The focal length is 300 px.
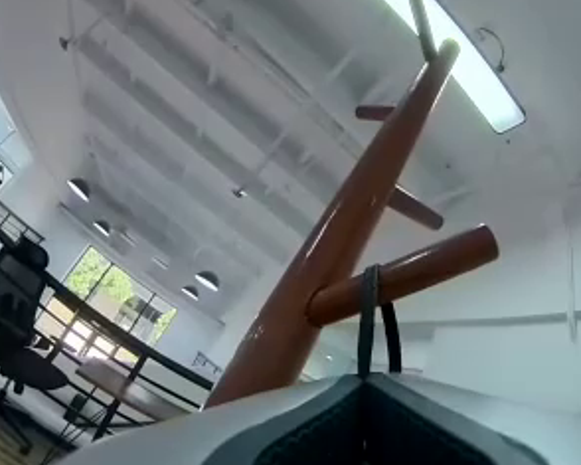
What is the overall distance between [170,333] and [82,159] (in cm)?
390.0

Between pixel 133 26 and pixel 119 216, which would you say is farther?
pixel 119 216

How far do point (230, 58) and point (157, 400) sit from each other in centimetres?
292.6

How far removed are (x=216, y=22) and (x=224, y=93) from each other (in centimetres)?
99.1

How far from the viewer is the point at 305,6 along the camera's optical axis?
188.9 centimetres

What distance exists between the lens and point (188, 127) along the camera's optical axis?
3972mm

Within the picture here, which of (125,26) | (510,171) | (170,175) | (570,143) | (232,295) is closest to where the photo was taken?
(570,143)

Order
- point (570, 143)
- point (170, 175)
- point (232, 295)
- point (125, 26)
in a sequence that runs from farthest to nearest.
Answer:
point (232, 295) > point (170, 175) > point (125, 26) > point (570, 143)

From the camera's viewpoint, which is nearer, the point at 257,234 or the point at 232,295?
the point at 257,234

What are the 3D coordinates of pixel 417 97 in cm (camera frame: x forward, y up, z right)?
(24.1, 12.5, 11.2)

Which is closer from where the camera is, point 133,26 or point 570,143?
point 570,143

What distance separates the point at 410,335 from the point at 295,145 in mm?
2310

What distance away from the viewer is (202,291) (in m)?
6.133

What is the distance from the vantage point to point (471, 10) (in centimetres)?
126.3

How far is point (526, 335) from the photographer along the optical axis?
1328mm

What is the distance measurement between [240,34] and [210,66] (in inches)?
28.71

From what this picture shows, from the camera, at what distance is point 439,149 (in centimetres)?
222.9

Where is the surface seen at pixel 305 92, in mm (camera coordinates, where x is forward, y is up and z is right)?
(2424, 1200, 96)

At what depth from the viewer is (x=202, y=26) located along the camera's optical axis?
8.409 ft

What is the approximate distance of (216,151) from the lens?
4.066m

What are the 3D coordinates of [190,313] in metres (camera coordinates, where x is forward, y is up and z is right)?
(6.021, -1.633, -2.065)

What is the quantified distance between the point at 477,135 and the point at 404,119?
222.3 centimetres

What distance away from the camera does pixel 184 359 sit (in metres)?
5.729
